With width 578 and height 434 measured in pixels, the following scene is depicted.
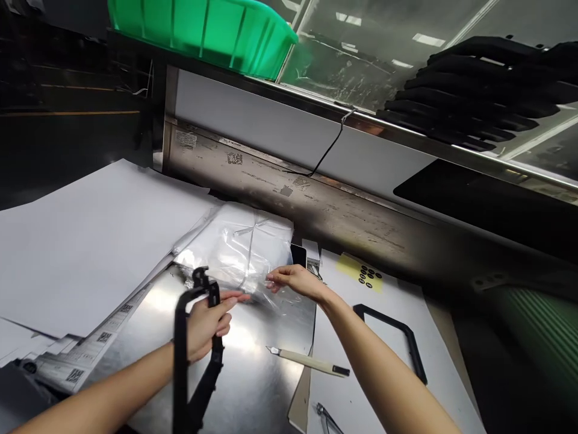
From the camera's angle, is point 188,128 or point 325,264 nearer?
point 188,128

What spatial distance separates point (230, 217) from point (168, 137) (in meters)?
0.377

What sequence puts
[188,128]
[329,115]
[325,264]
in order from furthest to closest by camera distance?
[325,264] → [188,128] → [329,115]

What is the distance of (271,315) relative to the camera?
0.431 meters

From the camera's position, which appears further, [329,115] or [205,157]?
[205,157]

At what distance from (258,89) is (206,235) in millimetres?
353

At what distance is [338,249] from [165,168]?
682 mm

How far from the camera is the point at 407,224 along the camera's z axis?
23.06 inches

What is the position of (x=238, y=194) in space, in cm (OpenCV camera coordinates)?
(-16.1, -9.6, 59.9)

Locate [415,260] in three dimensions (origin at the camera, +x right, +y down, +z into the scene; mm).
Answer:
(346, 163, 662)

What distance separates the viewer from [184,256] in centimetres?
34.8

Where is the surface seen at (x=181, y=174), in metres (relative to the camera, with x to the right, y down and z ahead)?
(-0.364, -0.195, 0.586)

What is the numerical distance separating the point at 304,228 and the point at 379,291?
295 mm

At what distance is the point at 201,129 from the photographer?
0.456m

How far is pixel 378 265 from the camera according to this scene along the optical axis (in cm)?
69.3

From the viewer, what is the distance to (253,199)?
0.603 meters

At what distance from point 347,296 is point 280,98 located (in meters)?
0.575

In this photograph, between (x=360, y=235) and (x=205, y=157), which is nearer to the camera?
(x=205, y=157)

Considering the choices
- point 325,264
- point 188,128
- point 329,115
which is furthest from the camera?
point 325,264

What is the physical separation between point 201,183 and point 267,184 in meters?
0.238

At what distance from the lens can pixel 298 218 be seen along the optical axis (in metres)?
0.627

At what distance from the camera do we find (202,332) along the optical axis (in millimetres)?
223

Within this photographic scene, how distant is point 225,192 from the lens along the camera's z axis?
0.603m
